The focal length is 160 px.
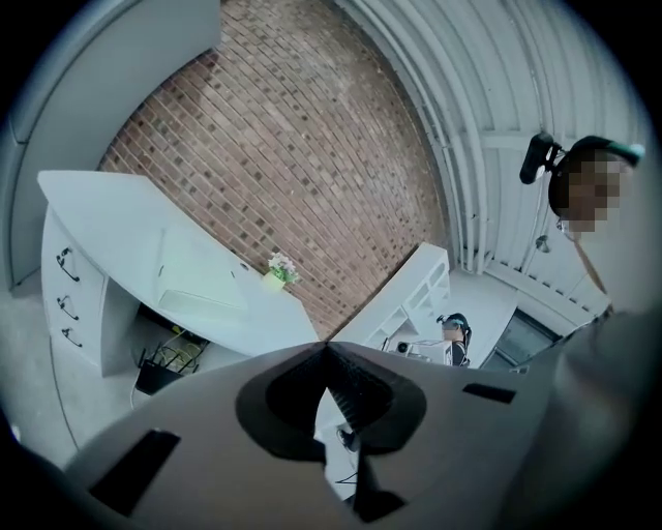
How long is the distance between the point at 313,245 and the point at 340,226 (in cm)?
23.4

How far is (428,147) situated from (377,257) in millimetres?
1196

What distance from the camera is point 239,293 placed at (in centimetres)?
45.3

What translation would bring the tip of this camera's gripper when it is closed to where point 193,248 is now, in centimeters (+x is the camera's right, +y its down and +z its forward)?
(-47.5, -10.7, 32.9)

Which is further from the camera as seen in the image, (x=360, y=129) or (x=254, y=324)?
(x=360, y=129)

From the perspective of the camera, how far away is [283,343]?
542 millimetres

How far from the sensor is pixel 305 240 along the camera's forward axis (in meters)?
0.996

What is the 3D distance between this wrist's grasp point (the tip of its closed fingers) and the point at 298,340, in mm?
620

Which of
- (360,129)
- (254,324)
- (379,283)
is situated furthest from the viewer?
(379,283)

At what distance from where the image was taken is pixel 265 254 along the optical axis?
2.995 ft

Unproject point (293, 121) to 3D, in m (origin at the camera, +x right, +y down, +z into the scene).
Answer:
(-0.201, -0.796, 0.678)

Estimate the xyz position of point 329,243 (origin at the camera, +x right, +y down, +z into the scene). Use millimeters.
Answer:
(0, -144, 1080)

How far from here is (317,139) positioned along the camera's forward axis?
2.533ft

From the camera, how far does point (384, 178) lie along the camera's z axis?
1.064 meters

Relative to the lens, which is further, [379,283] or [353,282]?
[379,283]

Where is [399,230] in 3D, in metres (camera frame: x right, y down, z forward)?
(0.643, -0.313, 1.343)

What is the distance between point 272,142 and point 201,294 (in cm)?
82.1

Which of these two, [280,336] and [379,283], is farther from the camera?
[379,283]

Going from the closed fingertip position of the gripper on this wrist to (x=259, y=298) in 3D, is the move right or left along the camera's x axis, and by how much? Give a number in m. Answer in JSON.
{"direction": "left", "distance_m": 0.327}

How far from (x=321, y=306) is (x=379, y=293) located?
1.854 ft

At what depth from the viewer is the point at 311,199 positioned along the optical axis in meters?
0.909

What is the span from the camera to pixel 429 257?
4.377 ft

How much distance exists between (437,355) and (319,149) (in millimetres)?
1049

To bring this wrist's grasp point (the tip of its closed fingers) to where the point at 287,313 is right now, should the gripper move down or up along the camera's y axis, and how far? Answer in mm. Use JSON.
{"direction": "down", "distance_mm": 199}

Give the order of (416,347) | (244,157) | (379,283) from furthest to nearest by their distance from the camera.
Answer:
(379,283) > (244,157) > (416,347)

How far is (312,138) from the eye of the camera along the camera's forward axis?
2.497 feet

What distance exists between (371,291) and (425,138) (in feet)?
5.163
